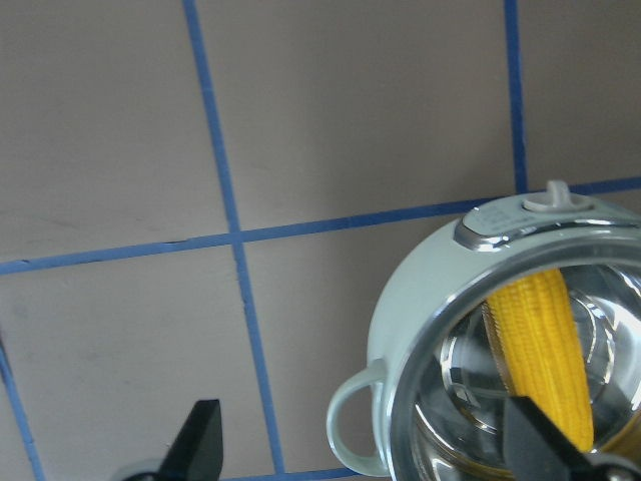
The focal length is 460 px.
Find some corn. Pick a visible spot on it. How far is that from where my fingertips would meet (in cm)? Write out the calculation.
Where the fingertips would meet: pixel (359, 408), depth ~ 16.0 cm
Corn: pixel (531, 328), depth ~ 30.1 cm
Ahead = object depth - fingertip depth = 30.1 - 16.0 = 14.1 cm
Right of the fingertips ~ 12.2 cm
Down from the fingertips ~ -0.1 cm
Straight-line distance = sqrt(ahead**2 + right**2 + down**2) = sqrt(14.1**2 + 12.2**2 + (-0.1)**2) = 18.6 cm
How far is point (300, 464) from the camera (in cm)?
44.0
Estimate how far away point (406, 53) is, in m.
0.36
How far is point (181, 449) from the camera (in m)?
0.12
